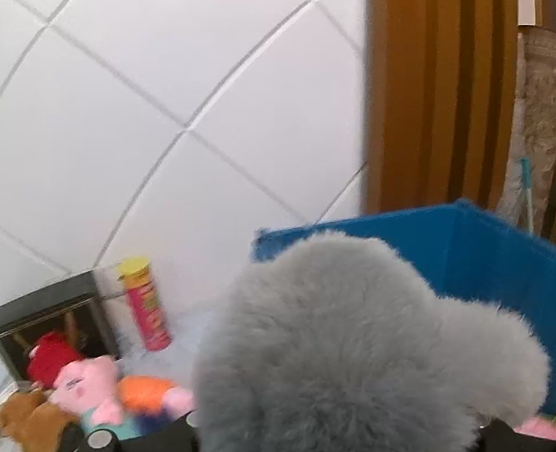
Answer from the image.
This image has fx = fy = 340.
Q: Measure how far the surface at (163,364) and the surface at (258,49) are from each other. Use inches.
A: That's roughly 28.0 inches.
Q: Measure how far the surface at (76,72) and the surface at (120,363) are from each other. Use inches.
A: That's roughly 24.6 inches.
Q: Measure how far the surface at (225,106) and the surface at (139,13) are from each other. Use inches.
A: That's roughly 11.8 inches.
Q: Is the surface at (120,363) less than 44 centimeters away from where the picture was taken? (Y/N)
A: N
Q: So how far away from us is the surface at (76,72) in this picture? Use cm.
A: Roughly 57.1 centimeters.
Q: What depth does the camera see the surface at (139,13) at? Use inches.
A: The camera is 22.6 inches from the surface at (139,13).
